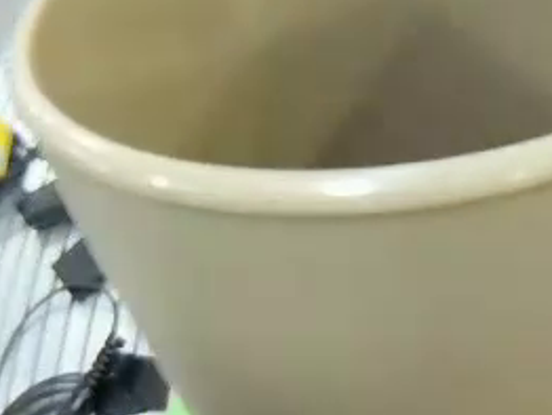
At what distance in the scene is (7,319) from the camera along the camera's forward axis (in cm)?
80.2

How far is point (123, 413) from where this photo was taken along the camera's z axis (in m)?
0.674

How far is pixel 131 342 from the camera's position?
72.0 centimetres

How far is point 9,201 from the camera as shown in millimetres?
896

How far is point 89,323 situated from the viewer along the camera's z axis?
0.758 metres

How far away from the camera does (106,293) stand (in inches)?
30.01

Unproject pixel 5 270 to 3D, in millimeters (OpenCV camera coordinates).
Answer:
(-312, 77, 840)

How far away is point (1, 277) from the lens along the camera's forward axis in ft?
2.753

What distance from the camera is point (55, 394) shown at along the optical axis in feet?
2.305

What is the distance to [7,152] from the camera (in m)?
0.884
